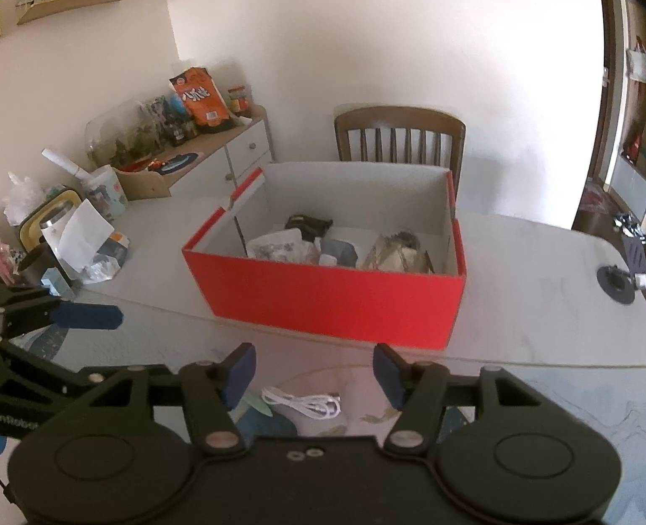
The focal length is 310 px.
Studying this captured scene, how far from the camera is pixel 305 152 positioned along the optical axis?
3.862ft

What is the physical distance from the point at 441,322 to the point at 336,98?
3.185 feet

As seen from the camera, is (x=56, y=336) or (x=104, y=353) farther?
(x=56, y=336)

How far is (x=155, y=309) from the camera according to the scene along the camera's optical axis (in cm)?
39.0

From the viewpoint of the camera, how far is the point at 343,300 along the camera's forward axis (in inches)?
10.92

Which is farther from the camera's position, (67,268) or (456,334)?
(67,268)

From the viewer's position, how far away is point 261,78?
1.004m

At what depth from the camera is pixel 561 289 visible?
32.9cm

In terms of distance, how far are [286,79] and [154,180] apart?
0.629m

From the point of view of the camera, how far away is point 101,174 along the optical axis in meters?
0.584

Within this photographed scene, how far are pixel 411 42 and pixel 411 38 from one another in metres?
0.014

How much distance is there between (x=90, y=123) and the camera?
65.8 cm

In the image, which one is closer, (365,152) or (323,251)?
(323,251)

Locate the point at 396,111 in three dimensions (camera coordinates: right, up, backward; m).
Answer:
(0.247, 0.506, -0.945)

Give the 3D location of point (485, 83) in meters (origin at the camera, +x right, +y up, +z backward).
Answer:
(0.533, 0.592, -0.800)

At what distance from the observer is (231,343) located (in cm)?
33.6

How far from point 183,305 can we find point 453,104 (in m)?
0.997

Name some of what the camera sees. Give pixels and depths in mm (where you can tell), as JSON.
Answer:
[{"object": "white cable", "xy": [306, 403]}, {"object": "red box", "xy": [335, 300], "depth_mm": 280}, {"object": "small black stand", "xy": [616, 284]}, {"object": "orange snack bag", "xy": [201, 99], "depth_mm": 893}]
